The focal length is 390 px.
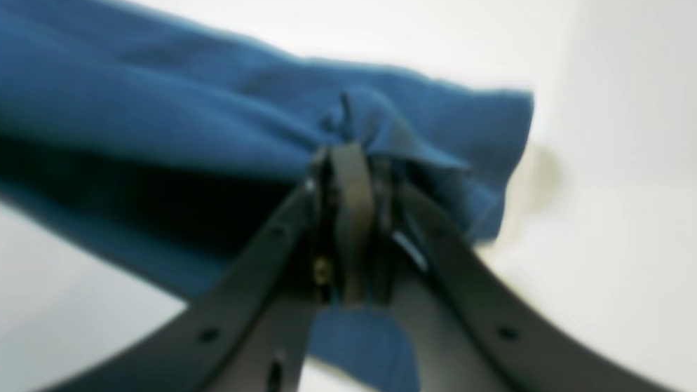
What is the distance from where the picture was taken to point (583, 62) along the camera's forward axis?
0.235 meters

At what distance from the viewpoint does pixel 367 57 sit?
0.245 metres

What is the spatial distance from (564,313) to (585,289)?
0.017 metres

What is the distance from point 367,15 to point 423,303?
9.15 inches

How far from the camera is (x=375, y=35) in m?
0.253

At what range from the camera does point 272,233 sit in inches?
3.38

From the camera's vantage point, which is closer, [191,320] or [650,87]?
[191,320]

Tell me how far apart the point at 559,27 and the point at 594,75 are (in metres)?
0.041

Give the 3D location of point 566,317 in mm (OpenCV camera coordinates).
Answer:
(106, 59, 181)

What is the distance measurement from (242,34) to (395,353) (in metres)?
0.221

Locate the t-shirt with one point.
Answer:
(124, 125)

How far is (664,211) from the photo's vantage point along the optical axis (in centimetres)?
19.5

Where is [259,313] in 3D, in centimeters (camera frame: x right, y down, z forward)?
(-1.4, 1.9, 6.2)

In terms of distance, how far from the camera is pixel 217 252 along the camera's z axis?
0.192 m

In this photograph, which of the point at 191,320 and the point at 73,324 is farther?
the point at 73,324

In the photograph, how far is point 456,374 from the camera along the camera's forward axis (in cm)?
6.4

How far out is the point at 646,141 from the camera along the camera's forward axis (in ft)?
0.695

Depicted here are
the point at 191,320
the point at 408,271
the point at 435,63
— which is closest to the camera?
the point at 191,320
